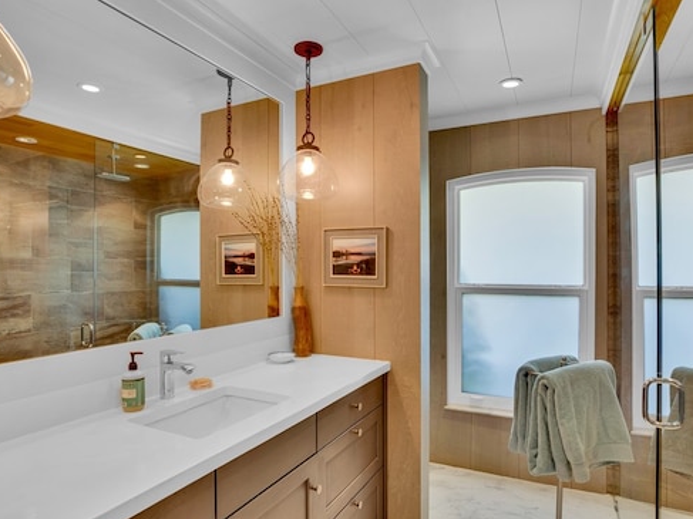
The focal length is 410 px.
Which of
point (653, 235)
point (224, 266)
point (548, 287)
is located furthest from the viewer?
point (548, 287)

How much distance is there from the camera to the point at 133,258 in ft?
5.08

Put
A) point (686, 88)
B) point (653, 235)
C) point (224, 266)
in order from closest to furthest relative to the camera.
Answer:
point (686, 88) < point (653, 235) < point (224, 266)

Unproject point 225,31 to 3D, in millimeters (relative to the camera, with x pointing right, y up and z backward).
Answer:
(-562, 1055, -1939)

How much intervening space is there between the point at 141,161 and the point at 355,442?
4.92 ft

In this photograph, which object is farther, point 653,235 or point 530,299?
point 530,299

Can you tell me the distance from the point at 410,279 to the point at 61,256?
4.94 feet

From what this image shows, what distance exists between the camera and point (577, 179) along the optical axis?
274 centimetres

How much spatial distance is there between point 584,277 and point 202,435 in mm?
2458

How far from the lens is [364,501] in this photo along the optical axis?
77.0 inches

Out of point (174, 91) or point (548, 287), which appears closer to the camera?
point (174, 91)

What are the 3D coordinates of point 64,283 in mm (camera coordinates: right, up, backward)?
(-916, -80, -1339)

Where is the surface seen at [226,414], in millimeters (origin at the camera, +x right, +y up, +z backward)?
(-501, -652, -1715)

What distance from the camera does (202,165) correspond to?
1.88 metres

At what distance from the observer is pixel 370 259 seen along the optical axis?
7.35ft

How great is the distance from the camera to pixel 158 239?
1.66 meters

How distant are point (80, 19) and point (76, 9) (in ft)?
0.10

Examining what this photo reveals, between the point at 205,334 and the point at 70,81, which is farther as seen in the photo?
the point at 205,334

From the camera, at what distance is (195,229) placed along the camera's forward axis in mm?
1855

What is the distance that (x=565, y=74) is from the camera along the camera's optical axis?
2.42 metres

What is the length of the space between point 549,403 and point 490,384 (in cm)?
108

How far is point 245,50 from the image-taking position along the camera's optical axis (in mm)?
2089

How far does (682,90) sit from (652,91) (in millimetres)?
439
